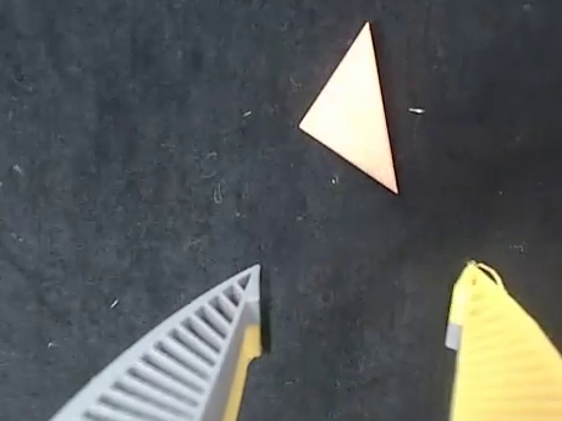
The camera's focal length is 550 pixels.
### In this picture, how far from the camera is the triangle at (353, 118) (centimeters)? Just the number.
16.2

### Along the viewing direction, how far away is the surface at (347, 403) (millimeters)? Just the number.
184

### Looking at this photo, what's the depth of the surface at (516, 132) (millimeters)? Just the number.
160

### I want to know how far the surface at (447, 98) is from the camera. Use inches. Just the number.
6.3

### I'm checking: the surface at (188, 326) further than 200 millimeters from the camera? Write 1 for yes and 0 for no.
0

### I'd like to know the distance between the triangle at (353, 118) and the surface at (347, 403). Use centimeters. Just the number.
9.3

